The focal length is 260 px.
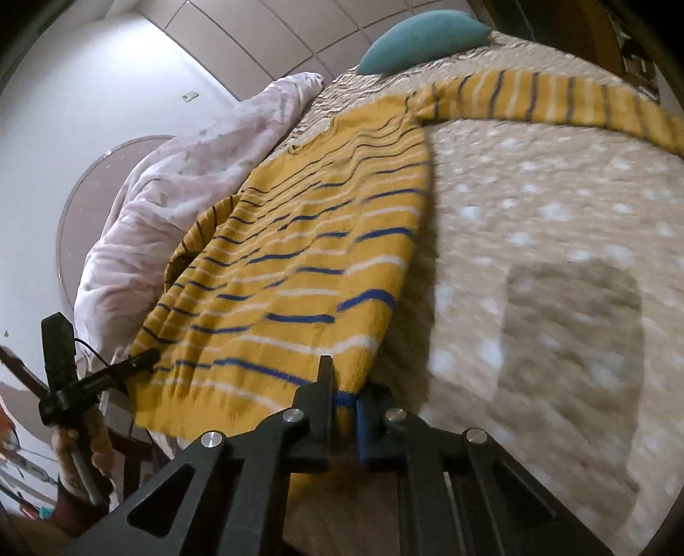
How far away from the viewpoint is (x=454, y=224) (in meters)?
0.153

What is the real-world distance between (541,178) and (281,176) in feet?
1.253

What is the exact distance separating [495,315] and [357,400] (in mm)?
76

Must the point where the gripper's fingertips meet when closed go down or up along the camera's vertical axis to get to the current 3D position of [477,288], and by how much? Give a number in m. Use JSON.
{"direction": "up", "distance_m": 0.039}

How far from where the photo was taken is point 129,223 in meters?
0.508

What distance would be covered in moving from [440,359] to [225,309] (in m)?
0.210

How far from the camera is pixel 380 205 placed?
16.9 centimetres

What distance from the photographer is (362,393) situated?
0.095 metres

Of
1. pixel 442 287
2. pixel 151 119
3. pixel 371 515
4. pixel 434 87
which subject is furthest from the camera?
pixel 151 119

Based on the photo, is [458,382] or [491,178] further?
[491,178]

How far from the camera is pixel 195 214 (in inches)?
22.35

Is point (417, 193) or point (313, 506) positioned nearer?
point (313, 506)

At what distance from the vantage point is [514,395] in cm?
8.6

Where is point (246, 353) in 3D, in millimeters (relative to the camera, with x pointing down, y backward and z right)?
(43, -176, -65)

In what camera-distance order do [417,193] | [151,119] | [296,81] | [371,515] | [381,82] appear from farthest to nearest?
[151,119] > [296,81] > [381,82] > [417,193] > [371,515]

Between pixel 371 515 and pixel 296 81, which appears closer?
pixel 371 515

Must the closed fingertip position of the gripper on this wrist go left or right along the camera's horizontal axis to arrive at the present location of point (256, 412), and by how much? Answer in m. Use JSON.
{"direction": "left", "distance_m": 0.051}

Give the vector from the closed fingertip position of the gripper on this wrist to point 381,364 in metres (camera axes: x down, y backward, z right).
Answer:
(0.002, -0.005, 0.022)

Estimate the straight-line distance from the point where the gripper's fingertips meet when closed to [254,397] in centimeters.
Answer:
6.6

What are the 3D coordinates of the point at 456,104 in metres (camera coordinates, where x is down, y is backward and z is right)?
(-0.202, -0.204, 0.127)

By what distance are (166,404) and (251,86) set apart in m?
2.318

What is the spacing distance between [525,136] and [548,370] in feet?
0.619

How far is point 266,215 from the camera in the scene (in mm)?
339

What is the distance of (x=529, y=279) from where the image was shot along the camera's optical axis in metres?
0.105

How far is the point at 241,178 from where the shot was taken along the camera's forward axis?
0.625 metres

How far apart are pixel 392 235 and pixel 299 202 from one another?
174 millimetres

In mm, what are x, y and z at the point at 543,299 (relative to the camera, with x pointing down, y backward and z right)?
(3, -96, 98)
